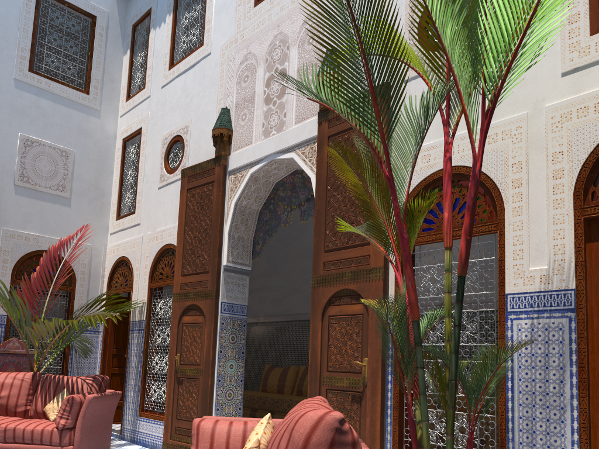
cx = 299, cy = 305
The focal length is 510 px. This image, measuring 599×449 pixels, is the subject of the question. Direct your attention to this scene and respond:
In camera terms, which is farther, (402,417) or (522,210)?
(402,417)

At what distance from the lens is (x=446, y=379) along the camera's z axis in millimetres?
1954

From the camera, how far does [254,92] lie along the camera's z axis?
4.14 m

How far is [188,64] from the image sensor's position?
499cm

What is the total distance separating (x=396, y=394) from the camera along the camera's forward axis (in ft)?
9.38

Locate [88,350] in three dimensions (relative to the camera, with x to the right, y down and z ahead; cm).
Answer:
(-225, 48, 545)

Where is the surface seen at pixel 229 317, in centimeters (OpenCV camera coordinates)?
(-57, 10, 420)

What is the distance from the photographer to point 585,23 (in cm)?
235

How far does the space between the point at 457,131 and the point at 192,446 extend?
212 centimetres

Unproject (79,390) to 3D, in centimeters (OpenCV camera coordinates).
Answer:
(-171, 67, 399)

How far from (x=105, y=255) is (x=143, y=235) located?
86 cm

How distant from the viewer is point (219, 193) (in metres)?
4.23

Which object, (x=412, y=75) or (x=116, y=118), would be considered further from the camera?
(x=116, y=118)

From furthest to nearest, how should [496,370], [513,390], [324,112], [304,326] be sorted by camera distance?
[304,326]
[324,112]
[513,390]
[496,370]

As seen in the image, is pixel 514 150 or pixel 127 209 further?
pixel 127 209

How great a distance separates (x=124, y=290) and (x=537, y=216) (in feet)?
13.9

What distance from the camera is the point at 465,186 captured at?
272 centimetres

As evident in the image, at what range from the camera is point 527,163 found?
97.3 inches

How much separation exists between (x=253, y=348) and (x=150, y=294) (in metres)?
2.61

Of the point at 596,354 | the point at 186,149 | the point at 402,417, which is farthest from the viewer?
the point at 186,149

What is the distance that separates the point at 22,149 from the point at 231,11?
2579 millimetres

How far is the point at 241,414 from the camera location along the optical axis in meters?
4.23

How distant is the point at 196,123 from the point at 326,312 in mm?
2575
